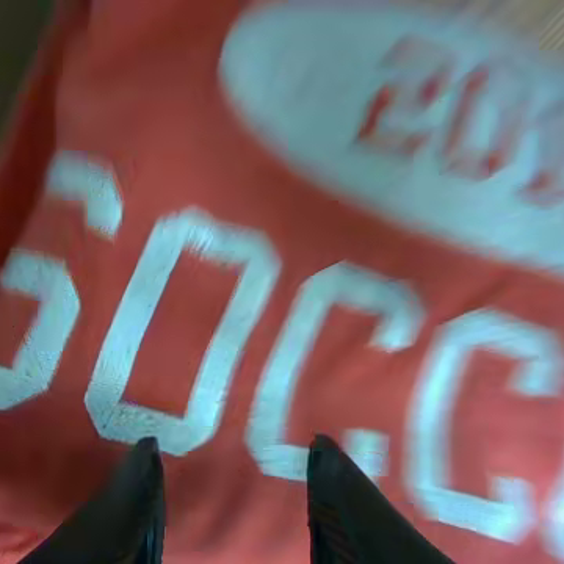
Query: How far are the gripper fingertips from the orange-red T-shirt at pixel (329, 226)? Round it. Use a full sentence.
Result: The straight-line distance between the gripper tips and the orange-red T-shirt at pixel (329, 226) is 6 cm.
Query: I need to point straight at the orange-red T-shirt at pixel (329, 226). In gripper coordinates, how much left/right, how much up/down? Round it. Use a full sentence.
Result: Aligning the claw with the orange-red T-shirt at pixel (329, 226) in the gripper frame takes 2 cm to the right and 3 cm up.
